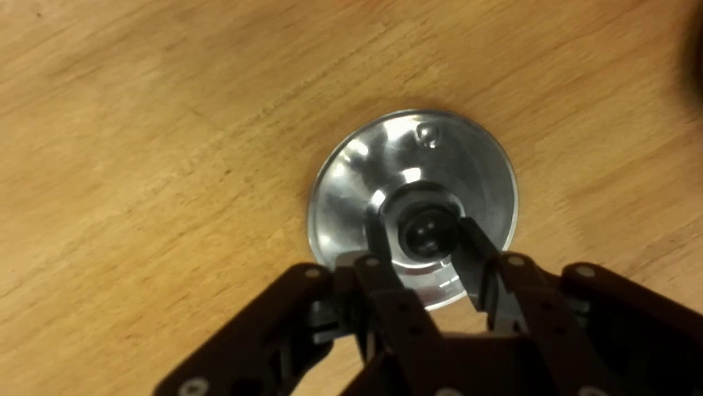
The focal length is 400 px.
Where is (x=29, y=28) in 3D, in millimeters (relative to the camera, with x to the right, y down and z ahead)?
(-118, -62, 147)

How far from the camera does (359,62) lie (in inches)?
6.50

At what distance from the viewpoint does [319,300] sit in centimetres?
11.1

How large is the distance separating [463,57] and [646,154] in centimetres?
10.5

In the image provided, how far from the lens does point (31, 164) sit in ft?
0.531

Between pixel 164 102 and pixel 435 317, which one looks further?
pixel 435 317

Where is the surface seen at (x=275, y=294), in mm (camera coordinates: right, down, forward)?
(-21, 25, 108)

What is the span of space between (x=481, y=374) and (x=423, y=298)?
0.106 m

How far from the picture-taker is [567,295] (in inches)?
4.61

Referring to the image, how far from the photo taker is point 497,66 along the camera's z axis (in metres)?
0.173

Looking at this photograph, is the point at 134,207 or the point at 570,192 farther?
the point at 570,192

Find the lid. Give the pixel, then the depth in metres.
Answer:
(455, 159), 0.174 metres

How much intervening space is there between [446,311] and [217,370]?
0.149m

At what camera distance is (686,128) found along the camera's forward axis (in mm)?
193

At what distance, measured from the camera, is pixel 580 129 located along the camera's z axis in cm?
18.7

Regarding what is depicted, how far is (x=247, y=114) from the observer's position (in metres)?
0.166

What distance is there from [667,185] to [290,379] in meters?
0.206

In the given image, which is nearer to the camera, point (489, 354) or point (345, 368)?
point (489, 354)
